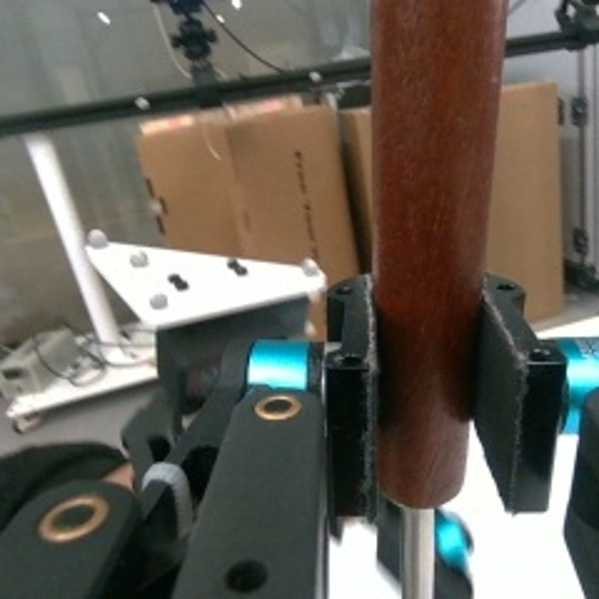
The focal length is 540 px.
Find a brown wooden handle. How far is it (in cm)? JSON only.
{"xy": [435, 36], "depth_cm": 7.4}
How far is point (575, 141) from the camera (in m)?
2.06
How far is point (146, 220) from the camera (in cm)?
242.4
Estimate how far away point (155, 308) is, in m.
0.17
